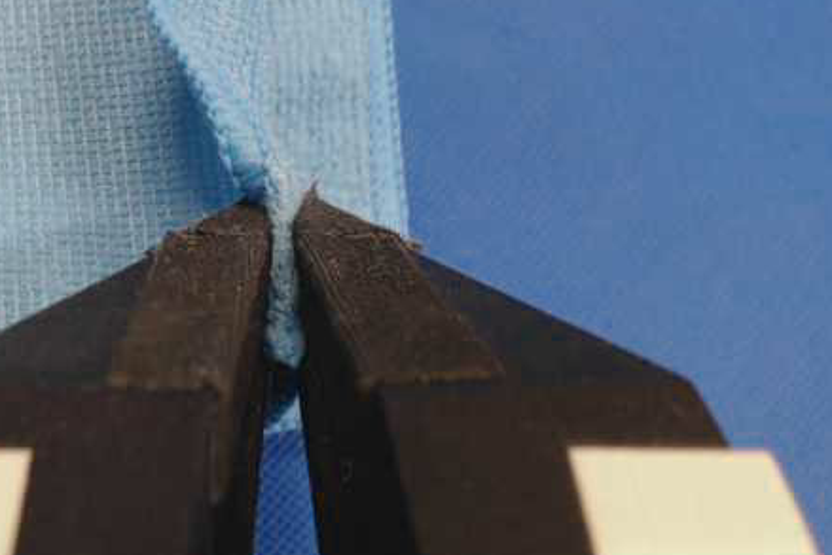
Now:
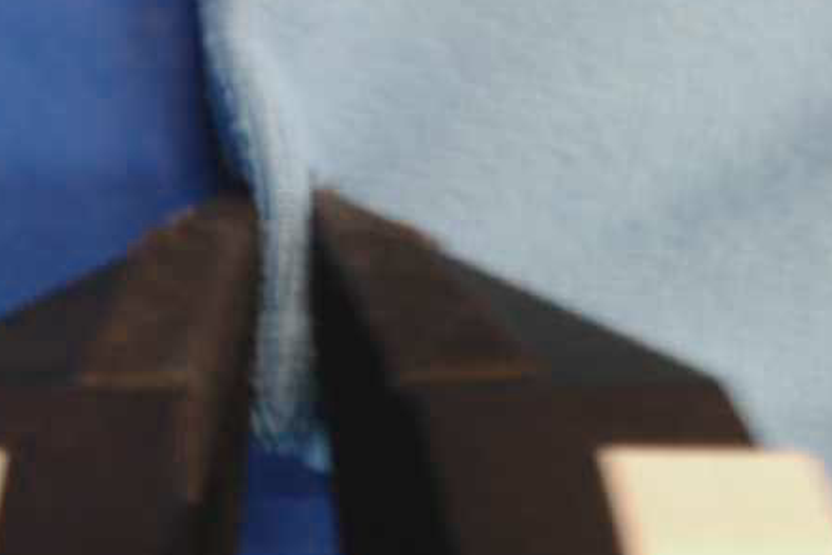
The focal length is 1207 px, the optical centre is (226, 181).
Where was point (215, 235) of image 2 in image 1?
on the gripper
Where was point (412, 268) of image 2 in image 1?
on the gripper
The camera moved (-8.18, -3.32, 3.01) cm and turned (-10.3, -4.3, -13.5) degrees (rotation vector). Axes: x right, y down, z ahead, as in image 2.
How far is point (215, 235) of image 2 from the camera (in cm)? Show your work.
Match in image 1: it moves with the camera, so can't triangulate
Depth by eye ≈ 12.4 cm
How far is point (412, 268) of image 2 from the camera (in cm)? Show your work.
Match in image 1: it moves with the camera, so can't triangulate
Depth by eye ≈ 11.1 cm
